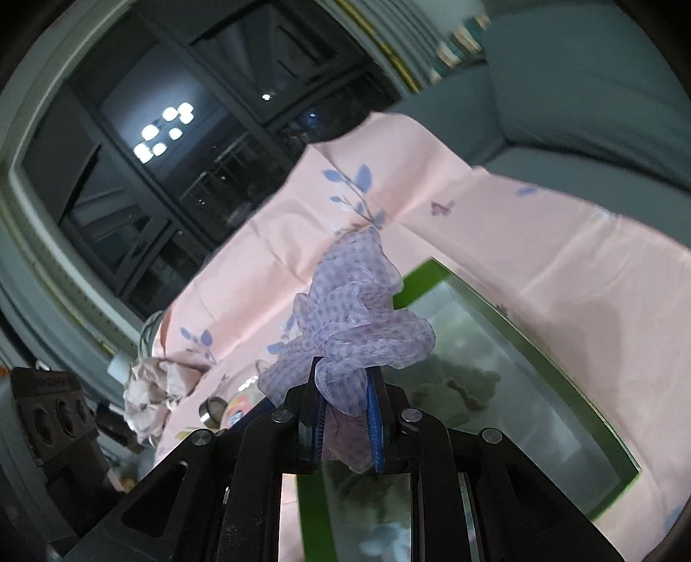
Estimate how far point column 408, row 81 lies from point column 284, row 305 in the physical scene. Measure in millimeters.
1008

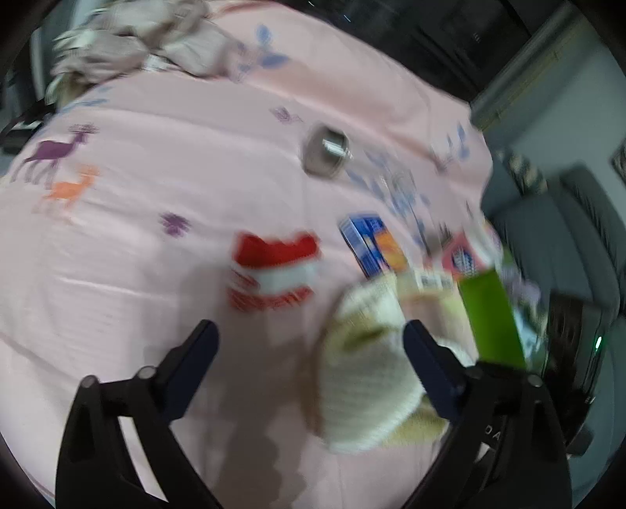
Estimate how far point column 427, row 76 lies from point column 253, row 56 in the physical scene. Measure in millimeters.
1131

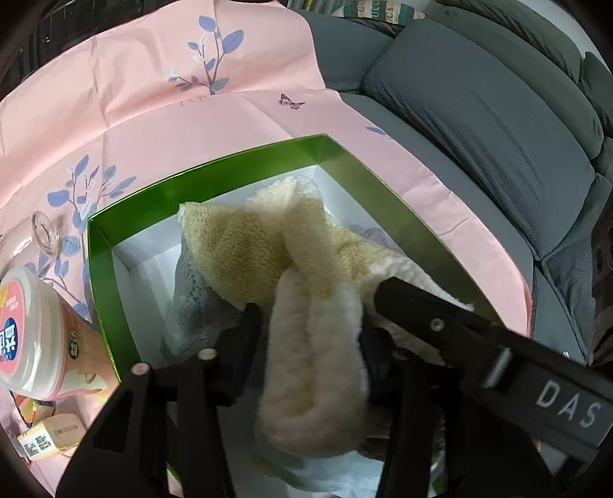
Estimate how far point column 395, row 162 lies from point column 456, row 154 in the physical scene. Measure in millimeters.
223

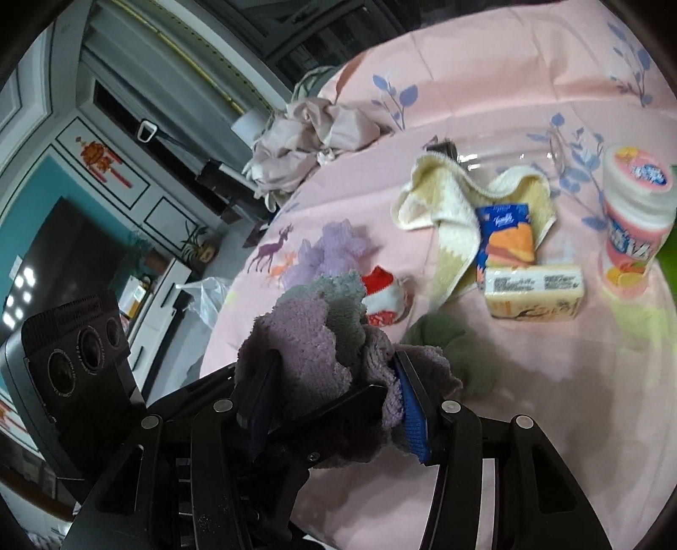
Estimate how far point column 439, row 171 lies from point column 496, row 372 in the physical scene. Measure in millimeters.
166

